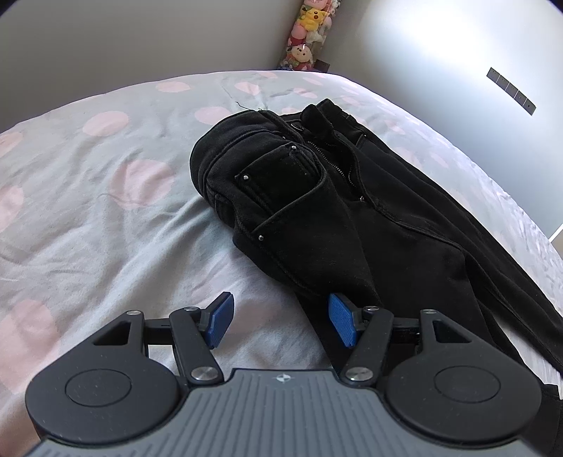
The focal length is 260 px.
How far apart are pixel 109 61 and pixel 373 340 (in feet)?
4.437

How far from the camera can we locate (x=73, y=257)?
14.9 centimetres

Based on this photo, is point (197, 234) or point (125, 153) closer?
point (197, 234)

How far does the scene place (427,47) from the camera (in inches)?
49.50

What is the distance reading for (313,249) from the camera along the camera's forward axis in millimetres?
154

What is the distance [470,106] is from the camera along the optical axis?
1294 mm

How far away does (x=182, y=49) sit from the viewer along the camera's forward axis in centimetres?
105.4

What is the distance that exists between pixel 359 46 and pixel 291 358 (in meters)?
2.087

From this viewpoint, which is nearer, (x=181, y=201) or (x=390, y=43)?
(x=181, y=201)

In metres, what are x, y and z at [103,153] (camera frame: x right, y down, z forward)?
(-0.199, -0.089, 0.228)

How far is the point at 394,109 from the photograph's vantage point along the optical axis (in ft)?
2.856

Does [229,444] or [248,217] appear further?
[248,217]

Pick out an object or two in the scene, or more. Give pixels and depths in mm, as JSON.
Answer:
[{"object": "pink-spotted sheet", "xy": [105, 211], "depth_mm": 185}]

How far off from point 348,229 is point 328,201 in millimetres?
23

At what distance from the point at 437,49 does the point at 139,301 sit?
2.050 m

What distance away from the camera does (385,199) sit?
0.285 metres

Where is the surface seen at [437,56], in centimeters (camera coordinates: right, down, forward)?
(105.4, -122.5, 125.1)

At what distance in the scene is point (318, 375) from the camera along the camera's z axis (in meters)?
0.060
